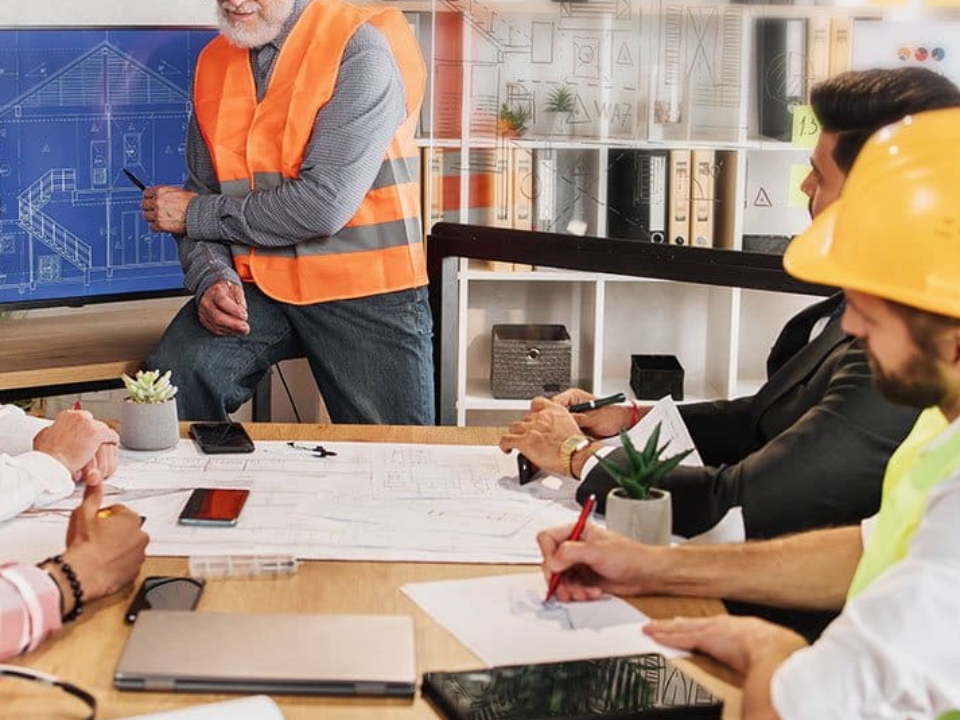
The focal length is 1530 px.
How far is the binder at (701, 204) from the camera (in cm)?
310.4
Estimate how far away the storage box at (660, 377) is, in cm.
377.5
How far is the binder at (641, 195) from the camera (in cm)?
323.8
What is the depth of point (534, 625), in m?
1.551
